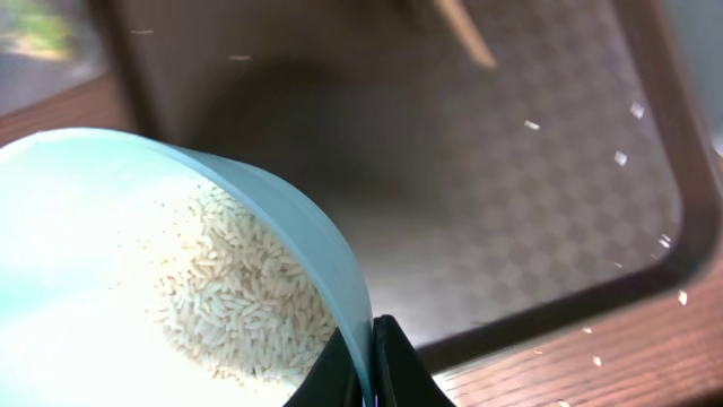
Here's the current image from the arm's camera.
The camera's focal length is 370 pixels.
Query: Range to point (556,390)? A rough figure will do. Tell me briefly.
Result: 213mm or so.
Query: Estimate the camera's range to point (612,181). A rough figure will do. Answer in a sentence.
Result: The camera is 210mm from point (612,181).
Query: Please report the distance between the lens and point (362,76). A rough figure will do. Tell me briefly.
Result: Roughly 211mm from the viewpoint.
Query: Give me the direct distance from point (318,66) to point (201,141). A rough figure will do. Tell me briefly.
Result: Best guess: 80mm.
